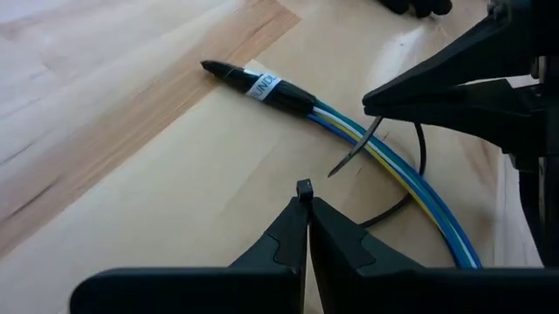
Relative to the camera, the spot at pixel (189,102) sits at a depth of 15.2 cm.
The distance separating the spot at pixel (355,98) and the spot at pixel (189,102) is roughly 11.3 cm.
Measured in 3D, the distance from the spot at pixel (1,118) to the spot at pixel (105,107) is 3.8 cm.
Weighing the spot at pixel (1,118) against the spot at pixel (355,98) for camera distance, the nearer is the spot at pixel (1,118).
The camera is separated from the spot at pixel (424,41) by 28.0 cm.
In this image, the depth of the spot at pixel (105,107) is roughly 13.5 cm.
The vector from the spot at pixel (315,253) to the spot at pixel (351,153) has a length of 9.0 cm.
